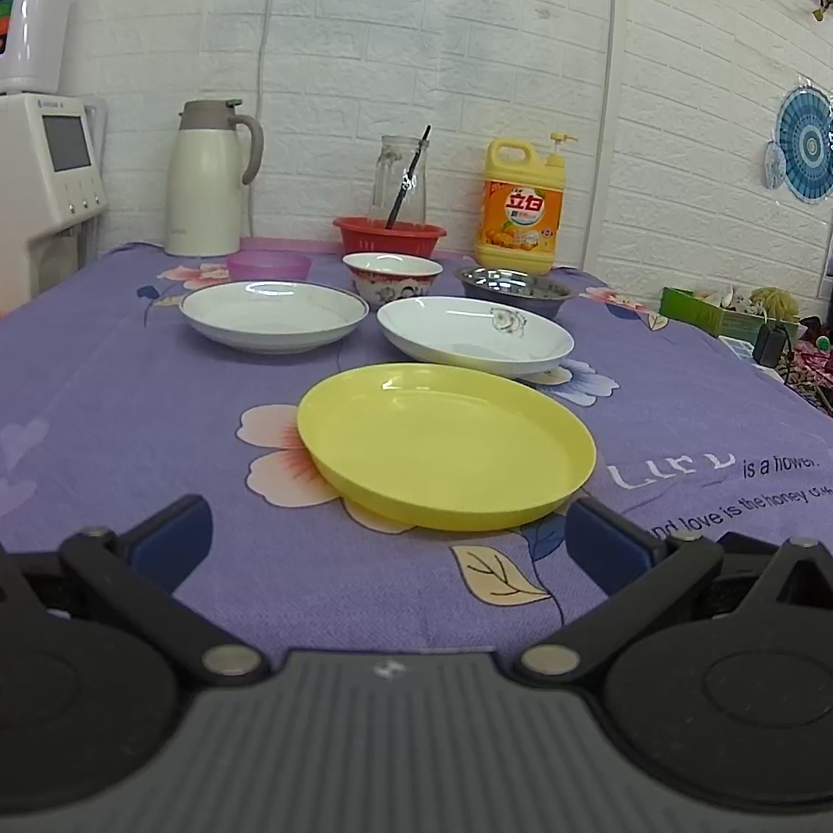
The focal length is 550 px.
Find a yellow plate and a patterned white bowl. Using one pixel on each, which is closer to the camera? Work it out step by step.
Yellow plate: at (443, 443), depth: about 34.3 cm
Patterned white bowl: at (392, 275), depth: about 57.0 cm
Comparison: 34.3 < 57.0
Closer: yellow plate
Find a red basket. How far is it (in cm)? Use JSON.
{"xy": [389, 236], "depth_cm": 81.1}
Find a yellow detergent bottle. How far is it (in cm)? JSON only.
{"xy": [521, 204], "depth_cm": 90.1}
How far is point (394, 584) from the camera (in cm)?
22.4
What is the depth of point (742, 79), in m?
0.964
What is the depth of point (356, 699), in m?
0.052
